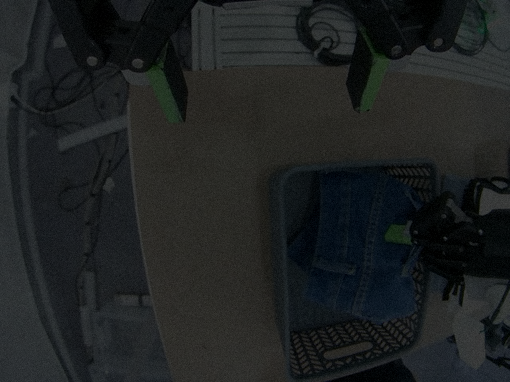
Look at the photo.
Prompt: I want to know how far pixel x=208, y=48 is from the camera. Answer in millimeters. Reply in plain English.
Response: The distance from the camera to pixel x=208, y=48 is 539 mm.

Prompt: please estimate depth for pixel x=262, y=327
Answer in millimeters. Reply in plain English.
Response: Looking through the camera, pixel x=262, y=327 is about 457 mm away.

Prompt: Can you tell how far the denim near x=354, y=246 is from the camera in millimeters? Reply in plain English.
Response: Looking through the camera, the denim near x=354, y=246 is about 329 mm away.

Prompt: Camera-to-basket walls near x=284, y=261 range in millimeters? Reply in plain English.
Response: The z-distance from the camera to the basket walls near x=284, y=261 is 316 mm.

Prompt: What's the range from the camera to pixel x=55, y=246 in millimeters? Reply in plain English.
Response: The distance from the camera to pixel x=55, y=246 comes out to 1241 mm.

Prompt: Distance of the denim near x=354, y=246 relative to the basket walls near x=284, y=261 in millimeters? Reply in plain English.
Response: The estimated distance from the denim near x=354, y=246 to the basket walls near x=284, y=261 is 89 mm.

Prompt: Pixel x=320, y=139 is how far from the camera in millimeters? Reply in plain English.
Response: The z-distance from the camera to pixel x=320, y=139 is 438 mm.

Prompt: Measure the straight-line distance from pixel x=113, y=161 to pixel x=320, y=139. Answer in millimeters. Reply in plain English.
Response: The segment joining pixel x=113, y=161 and pixel x=320, y=139 has a length of 1112 mm.

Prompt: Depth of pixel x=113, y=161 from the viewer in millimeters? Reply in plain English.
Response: Looking through the camera, pixel x=113, y=161 is about 1245 mm away.

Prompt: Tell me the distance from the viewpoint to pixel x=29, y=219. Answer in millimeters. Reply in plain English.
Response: From where the picture was taken, pixel x=29, y=219 is about 1197 mm away.

